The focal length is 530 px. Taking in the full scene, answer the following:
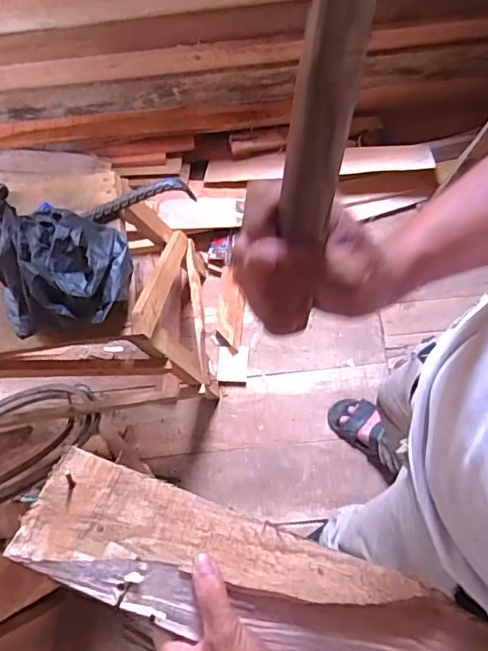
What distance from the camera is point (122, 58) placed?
1265 millimetres

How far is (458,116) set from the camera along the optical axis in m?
1.467

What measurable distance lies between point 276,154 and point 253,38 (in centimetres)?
36.2

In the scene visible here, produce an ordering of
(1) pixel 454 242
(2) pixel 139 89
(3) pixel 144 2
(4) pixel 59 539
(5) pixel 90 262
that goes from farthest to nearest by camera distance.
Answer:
(2) pixel 139 89 → (3) pixel 144 2 → (5) pixel 90 262 → (4) pixel 59 539 → (1) pixel 454 242

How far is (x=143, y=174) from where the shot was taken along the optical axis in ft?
4.882

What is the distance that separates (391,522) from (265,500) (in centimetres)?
68.3

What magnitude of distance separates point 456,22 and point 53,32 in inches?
37.78

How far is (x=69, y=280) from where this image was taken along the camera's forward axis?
73.7cm

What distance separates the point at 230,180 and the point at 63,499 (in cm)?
117.1

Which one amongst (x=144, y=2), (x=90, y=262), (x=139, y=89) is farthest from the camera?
(x=139, y=89)

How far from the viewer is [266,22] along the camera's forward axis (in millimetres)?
1147

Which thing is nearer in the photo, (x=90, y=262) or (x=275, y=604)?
(x=275, y=604)

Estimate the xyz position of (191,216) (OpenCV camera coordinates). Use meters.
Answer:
(-0.145, -0.320, 1.444)

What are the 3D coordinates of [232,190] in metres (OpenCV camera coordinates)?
(-0.031, -0.401, 1.470)

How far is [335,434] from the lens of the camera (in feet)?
4.513

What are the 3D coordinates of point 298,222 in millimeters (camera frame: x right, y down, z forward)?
(28, -54, 261)

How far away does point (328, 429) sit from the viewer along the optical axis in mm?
1386

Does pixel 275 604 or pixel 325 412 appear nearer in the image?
pixel 275 604

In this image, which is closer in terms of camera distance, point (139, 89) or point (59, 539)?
point (59, 539)

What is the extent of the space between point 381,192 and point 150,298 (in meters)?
0.829

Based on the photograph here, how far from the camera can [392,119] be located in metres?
1.484

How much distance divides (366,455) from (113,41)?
1.190 m

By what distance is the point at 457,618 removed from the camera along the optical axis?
0.482 m
